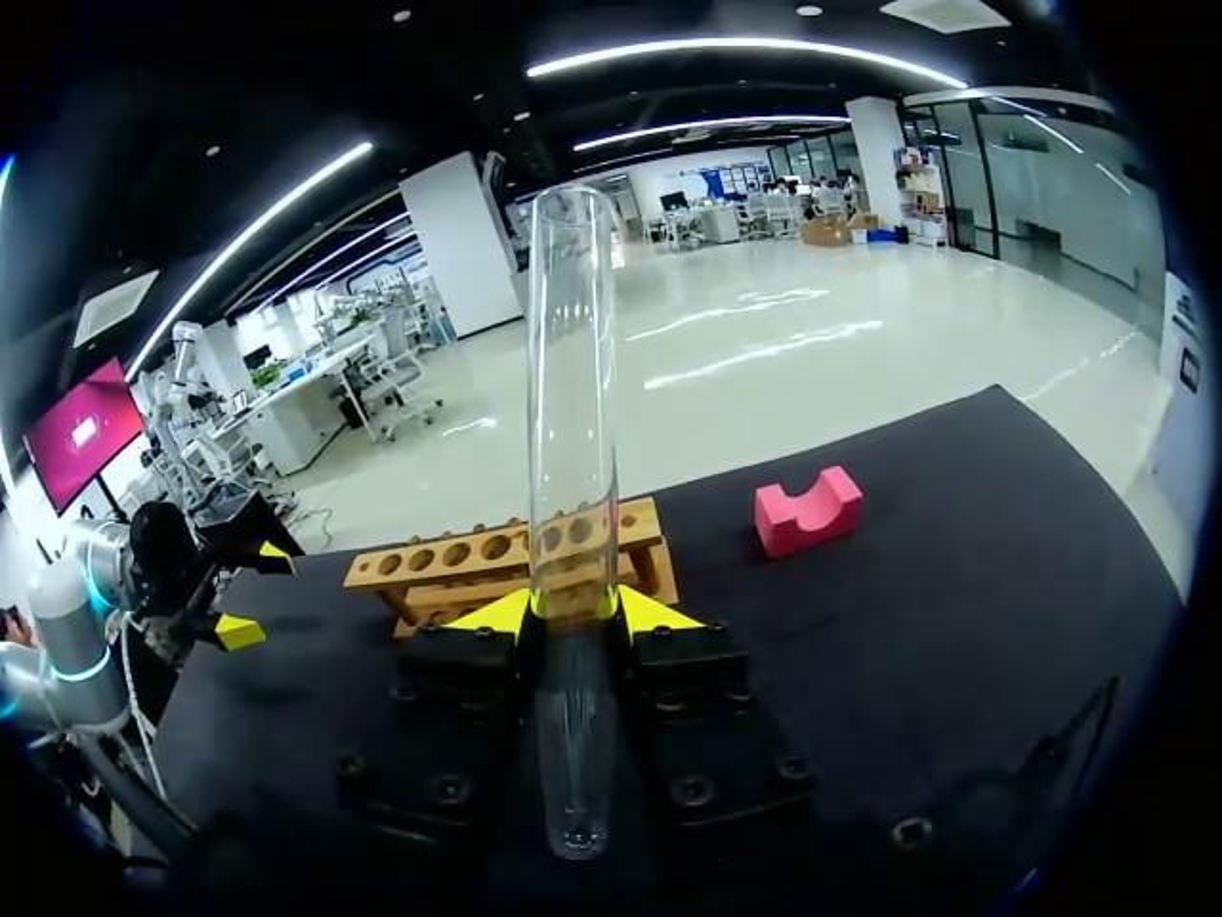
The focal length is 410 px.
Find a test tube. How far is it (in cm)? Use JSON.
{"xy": [575, 497], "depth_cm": 9.2}
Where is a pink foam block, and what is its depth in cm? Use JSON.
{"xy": [791, 524], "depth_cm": 25.7}
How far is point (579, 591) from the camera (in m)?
0.093
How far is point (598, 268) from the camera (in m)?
0.090
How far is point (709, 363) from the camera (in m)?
2.537
